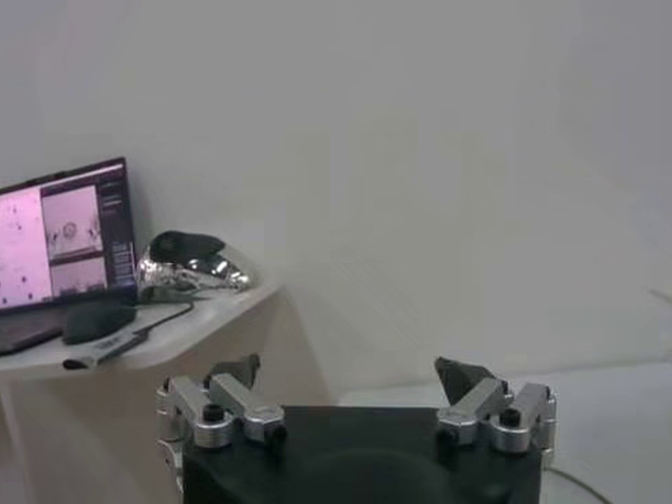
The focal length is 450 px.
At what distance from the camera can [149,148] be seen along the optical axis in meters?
0.830

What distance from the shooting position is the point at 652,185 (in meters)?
0.620

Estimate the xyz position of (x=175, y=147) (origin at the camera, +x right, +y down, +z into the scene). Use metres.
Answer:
(-0.290, -0.189, 0.815)

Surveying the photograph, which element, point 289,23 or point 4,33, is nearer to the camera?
point 289,23

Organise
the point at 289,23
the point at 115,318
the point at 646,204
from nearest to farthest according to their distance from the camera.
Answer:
the point at 115,318 < the point at 646,204 < the point at 289,23

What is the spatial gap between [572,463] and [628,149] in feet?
1.396

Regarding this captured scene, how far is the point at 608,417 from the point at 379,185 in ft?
1.423

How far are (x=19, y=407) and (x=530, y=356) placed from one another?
3.369 feet

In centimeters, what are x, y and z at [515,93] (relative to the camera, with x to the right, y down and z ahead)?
(25.8, -22.7, 65.5)

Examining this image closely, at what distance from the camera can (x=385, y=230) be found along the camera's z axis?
72.2cm

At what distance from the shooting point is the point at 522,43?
647 mm

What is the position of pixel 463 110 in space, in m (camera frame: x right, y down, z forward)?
(0.189, -0.210, 0.676)

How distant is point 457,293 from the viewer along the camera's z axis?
0.700 metres

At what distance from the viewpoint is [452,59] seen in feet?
2.210

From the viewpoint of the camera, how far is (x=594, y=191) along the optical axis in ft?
2.097

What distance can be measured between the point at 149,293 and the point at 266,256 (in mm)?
204

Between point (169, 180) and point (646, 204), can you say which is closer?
point (646, 204)

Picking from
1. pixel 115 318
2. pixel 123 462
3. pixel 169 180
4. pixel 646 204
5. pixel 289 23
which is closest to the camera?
pixel 115 318

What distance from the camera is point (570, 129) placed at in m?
0.640

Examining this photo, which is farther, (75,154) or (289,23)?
(75,154)

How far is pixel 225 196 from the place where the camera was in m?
0.795

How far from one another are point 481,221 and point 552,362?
0.234m

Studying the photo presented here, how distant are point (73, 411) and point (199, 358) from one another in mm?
327
